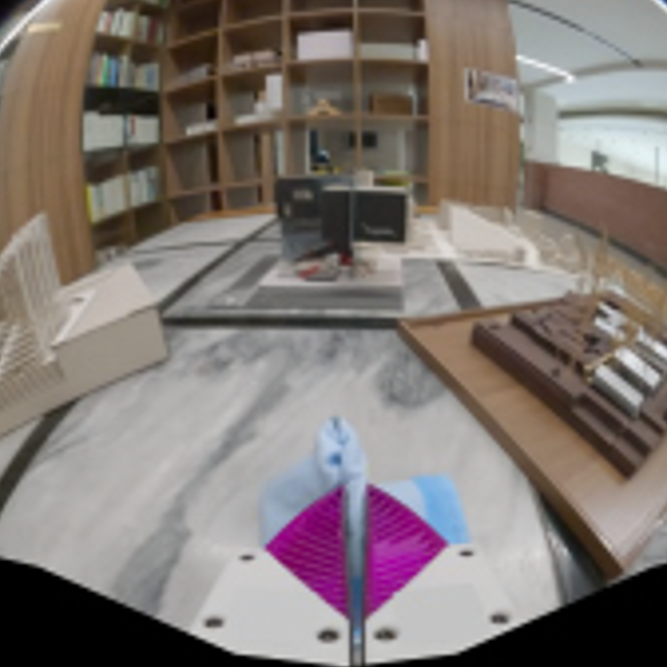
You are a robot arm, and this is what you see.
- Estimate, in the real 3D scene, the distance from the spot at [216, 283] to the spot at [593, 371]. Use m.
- 0.711 meters.
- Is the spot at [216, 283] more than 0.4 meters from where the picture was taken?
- Yes.
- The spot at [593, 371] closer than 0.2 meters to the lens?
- No.
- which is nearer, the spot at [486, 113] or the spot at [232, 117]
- The spot at [486, 113].
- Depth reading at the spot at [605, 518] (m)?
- 0.192 meters.
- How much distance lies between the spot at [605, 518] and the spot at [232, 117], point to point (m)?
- 3.236 meters.
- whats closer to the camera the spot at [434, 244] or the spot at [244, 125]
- The spot at [434, 244].
